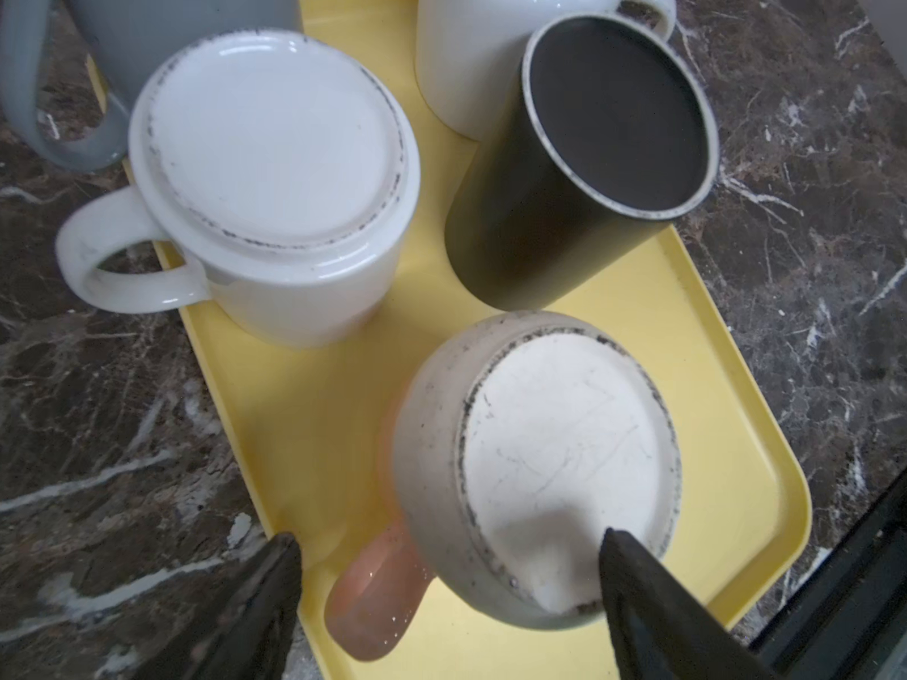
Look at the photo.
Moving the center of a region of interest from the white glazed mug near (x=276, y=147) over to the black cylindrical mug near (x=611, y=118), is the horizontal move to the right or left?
Right
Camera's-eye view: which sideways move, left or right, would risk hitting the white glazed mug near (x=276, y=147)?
Left
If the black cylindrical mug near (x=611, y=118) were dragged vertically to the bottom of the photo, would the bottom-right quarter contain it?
Yes
